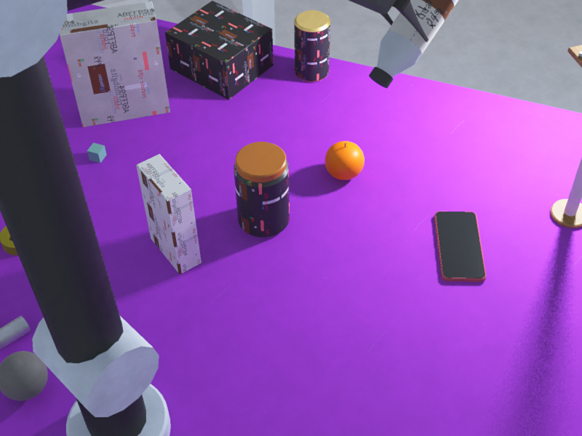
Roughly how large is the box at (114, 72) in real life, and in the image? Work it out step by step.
Actual size ≈ 20.9 cm
Edges: (104, 8), (123, 120)
Apparent size = √((123 - 104)² + (120 - 8)²) = 114 px
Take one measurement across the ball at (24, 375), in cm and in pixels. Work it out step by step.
Actual size ≈ 6.4 cm
Edges: (24, 351), (24, 400)
Apparent size = 400 - 351 = 49 px
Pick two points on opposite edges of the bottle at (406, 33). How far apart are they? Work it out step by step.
Actual size ≈ 5.3 cm
Edges: (392, 24), (426, 47)
Apparent size = √((426 - 392)² + (47 - 24)²) = 41 px
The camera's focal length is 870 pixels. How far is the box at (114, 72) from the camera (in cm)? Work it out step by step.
Distance = focal length × actual size / apparent size = 870 × 20.9 / 114 = 159.5 cm
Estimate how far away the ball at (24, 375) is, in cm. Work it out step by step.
Distance = focal length × actual size / apparent size = 870 × 6.4 / 49 = 113.6 cm
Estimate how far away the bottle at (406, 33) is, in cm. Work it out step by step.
Distance = focal length × actual size / apparent size = 870 × 5.3 / 41 = 112.5 cm
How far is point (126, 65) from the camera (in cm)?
149.6
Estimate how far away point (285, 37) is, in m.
3.212
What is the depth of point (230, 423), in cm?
116.7
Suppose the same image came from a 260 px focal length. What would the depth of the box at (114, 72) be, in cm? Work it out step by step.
Distance = focal length × actual size / apparent size = 260 × 20.9 / 114 = 47.7 cm
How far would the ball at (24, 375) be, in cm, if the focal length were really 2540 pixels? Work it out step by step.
Distance = focal length × actual size / apparent size = 2540 × 6.4 / 49 = 331.8 cm
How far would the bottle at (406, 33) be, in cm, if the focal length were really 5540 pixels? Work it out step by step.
Distance = focal length × actual size / apparent size = 5540 × 5.3 / 41 = 716.1 cm
